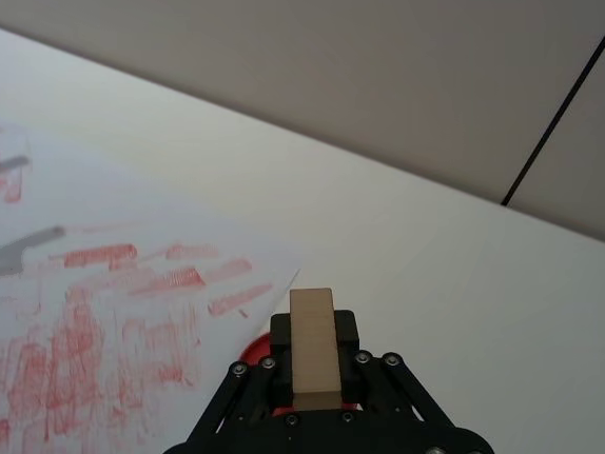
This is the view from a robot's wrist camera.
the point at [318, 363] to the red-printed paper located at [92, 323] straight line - 5.9 inches
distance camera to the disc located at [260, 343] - 9.2 inches
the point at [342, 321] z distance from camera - 6.1 inches
